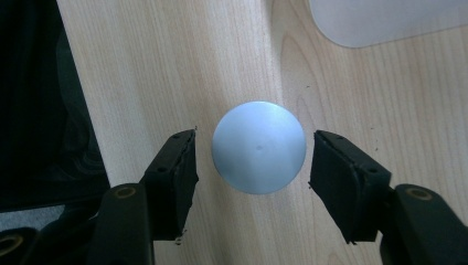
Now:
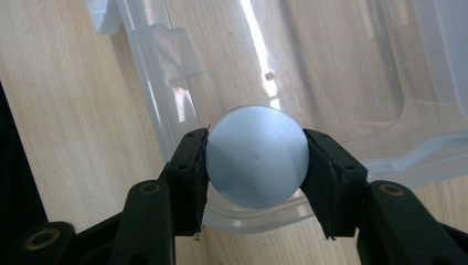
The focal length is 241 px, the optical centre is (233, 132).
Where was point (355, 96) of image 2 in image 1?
out of view
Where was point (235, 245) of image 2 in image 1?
hidden
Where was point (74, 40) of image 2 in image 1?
out of view
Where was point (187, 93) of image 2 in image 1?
out of view
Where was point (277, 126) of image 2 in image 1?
moved
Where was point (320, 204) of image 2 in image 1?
on the gripper
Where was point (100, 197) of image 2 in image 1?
[160, 70]
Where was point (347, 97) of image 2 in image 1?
out of view
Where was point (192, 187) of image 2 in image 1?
on the gripper
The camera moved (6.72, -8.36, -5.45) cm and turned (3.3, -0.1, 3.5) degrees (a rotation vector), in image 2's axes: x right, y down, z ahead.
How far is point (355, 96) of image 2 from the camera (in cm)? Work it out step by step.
Same point in image 1: out of view, so can't triangulate
Estimated depth ≈ 20.7 cm
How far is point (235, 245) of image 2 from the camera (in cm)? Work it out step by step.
Same point in image 1: hidden, so can't triangulate
Estimated depth ≈ 21.0 cm
